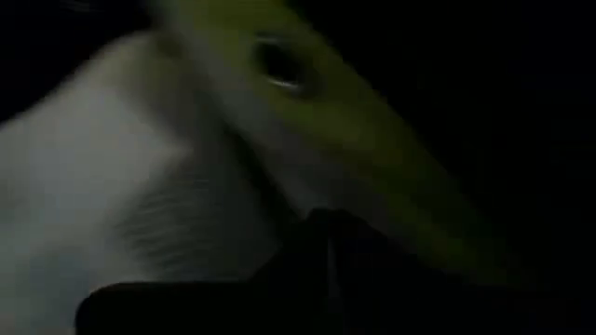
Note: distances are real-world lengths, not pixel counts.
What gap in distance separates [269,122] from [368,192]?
50mm

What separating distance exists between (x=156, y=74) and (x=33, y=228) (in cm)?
9.7

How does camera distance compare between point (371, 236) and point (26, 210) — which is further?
point (26, 210)

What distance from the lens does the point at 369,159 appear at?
127 mm

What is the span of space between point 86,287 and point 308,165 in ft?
0.394

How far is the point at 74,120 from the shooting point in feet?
0.498

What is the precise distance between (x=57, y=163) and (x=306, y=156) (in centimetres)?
12.7

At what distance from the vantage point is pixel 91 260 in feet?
0.467

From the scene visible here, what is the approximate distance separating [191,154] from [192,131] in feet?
0.039

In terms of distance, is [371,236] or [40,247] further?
[40,247]

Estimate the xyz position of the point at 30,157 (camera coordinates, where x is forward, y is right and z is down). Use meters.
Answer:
(0.151, -0.137, -0.006)

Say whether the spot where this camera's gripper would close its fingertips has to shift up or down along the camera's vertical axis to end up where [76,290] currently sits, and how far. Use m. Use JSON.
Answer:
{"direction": "down", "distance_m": 0.039}

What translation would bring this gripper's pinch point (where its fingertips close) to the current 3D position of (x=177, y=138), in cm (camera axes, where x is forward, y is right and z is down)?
(4.0, -7.2, -3.4)

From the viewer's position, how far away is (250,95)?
131mm

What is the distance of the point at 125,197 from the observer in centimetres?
14.4

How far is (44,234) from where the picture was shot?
0.480 ft

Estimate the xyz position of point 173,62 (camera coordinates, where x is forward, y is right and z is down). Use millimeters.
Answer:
(157, -66, -55)

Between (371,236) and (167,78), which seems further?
(167,78)

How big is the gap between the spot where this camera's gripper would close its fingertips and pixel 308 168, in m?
0.026

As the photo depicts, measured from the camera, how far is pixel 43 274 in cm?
14.3

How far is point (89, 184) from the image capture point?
0.147 m

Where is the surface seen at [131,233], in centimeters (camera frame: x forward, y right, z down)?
(14.1, -7.9, 3.0)

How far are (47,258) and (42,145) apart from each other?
0.184 ft

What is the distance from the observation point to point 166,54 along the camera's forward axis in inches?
6.18

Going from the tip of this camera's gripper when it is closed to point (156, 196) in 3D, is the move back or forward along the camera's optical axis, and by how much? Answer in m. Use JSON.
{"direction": "forward", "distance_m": 0.034}
